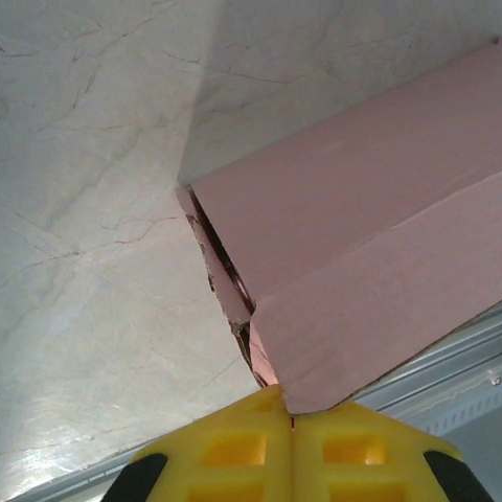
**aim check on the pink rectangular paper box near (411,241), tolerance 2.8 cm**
no

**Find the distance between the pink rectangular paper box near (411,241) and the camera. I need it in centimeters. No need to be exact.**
I'd say 10 cm.

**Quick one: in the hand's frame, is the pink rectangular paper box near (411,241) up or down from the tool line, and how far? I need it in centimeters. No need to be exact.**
You'd move 3 cm up.

